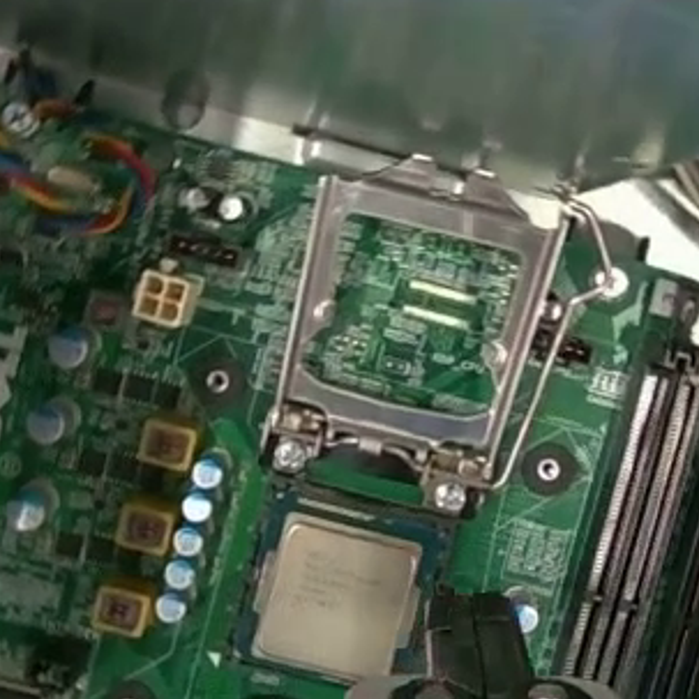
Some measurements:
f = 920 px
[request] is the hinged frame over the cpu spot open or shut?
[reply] open, swung up
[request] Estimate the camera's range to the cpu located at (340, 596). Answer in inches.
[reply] 7.8
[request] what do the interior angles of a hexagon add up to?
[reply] They add up to 720 degrees.
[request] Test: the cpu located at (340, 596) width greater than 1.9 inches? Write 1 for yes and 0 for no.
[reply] 0
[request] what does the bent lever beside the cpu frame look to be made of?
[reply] metal
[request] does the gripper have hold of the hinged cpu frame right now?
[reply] no, not touching it
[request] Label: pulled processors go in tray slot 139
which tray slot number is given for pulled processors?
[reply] Pulled processors go in tray slot 139.
